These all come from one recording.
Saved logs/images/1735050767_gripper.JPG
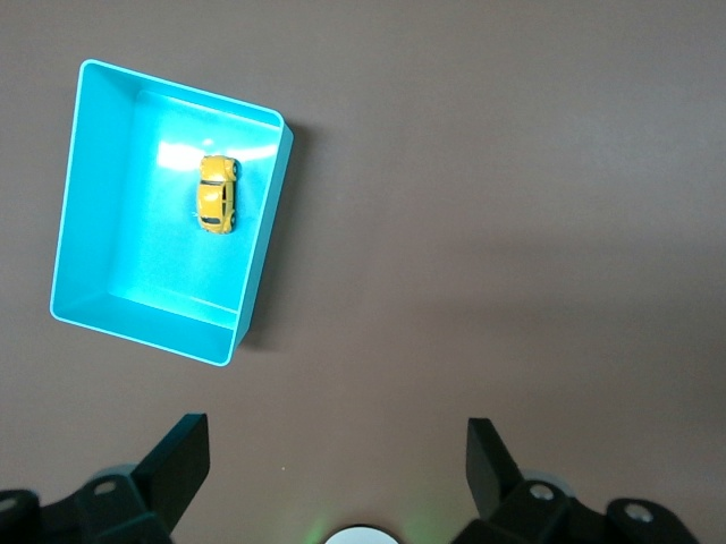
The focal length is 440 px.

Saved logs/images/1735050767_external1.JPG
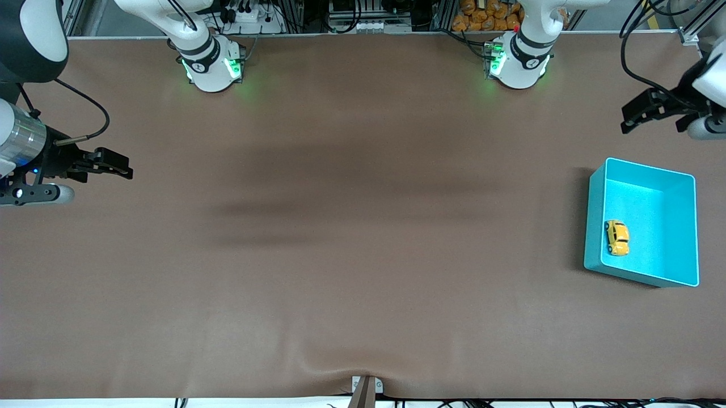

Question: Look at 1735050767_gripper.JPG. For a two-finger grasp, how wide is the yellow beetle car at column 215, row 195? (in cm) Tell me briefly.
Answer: Around 4.8cm across.

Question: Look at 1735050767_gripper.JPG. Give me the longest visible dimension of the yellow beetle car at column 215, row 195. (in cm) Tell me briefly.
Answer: Maybe 10.3cm.

